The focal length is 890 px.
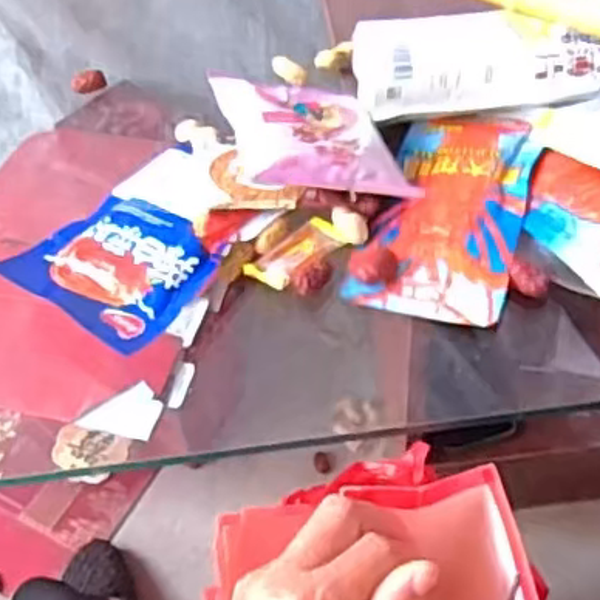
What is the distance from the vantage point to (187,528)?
96.6 centimetres

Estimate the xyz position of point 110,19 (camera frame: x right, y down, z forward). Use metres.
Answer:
(-0.241, -0.358, 1.112)

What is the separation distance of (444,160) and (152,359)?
653 millimetres

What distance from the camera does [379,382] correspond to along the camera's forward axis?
3.406ft

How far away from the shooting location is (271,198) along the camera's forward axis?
563 millimetres

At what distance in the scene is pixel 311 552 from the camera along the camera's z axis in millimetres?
400

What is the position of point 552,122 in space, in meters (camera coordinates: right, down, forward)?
(0.167, -0.118, 0.579)

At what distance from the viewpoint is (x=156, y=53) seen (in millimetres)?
1155

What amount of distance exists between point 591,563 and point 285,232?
536mm

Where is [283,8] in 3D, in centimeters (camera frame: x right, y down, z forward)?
(-2.1, -38.7, 115.3)

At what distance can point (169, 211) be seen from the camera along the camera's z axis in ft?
1.895

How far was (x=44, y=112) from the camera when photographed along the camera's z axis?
1.176 meters

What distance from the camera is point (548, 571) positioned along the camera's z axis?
34.58 inches

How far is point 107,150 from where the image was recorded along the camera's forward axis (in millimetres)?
1168

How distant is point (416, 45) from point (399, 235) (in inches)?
5.26
